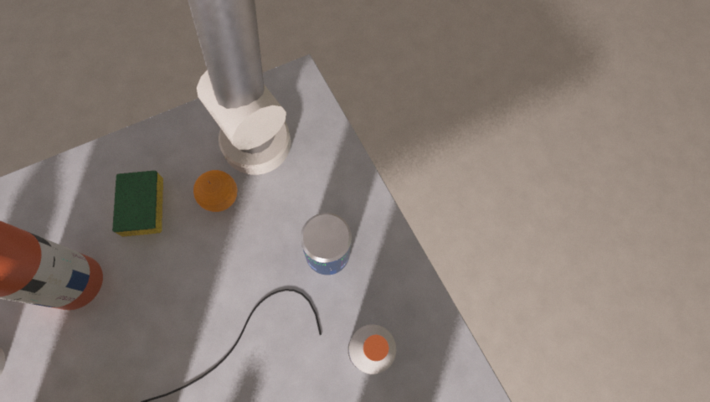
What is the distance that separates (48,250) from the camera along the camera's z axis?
1.894ft

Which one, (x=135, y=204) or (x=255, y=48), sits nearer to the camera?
(x=255, y=48)

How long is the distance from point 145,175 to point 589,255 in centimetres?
143.6

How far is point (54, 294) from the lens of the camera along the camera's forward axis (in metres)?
0.603

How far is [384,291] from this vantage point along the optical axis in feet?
2.335

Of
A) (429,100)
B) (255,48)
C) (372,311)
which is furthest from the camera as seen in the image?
(429,100)

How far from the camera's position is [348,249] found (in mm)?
627

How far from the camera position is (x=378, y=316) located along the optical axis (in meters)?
0.698

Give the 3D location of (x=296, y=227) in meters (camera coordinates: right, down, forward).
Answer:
(-0.099, 0.045, 0.743)

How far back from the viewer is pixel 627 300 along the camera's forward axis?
148.0 cm

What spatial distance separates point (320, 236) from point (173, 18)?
62.74 inches

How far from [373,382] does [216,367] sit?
24.0cm

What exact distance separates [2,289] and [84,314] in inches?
7.05

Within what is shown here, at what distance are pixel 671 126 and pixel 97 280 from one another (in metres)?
1.991

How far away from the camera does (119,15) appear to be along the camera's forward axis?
180.5 centimetres

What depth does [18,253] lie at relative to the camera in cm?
51.6

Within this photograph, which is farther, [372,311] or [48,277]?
[372,311]

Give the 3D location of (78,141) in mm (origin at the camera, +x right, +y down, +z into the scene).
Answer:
(-1018, -217, 1605)

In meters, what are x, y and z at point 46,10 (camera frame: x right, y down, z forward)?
(-1.272, -0.786, 1.800)

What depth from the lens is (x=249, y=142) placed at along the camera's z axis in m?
0.669

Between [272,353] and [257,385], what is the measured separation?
0.162ft

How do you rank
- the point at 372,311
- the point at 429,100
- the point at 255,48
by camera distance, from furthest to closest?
the point at 429,100 > the point at 372,311 > the point at 255,48
